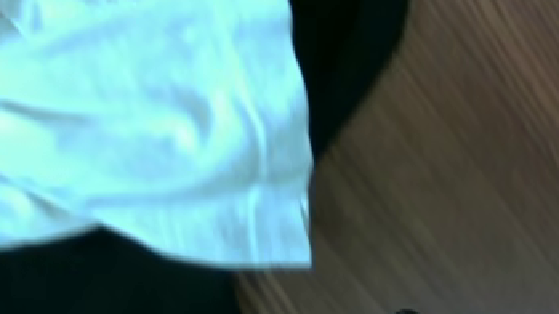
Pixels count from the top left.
distance the spot at pixel 383,63 to the spot at pixel 245,162 (metres) = 0.076
the spot at pixel 141,100 depth estimate (metres) = 0.155
range to the spot at pixel 29,92 (metres) = 0.147
